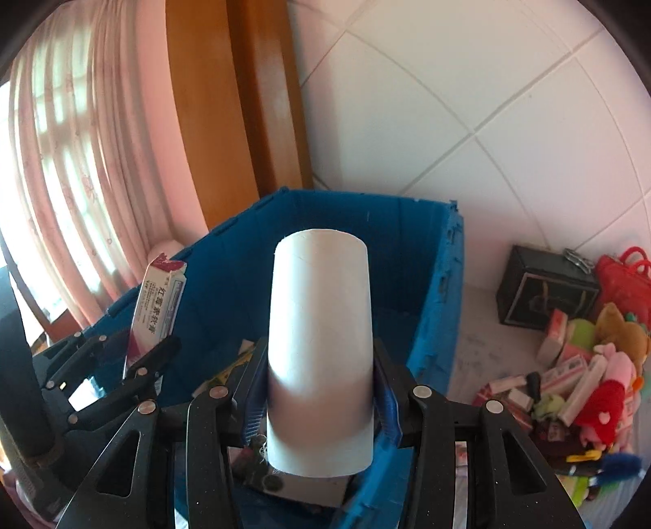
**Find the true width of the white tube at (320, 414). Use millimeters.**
About 42 mm.

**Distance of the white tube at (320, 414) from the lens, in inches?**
About 3.2 in.

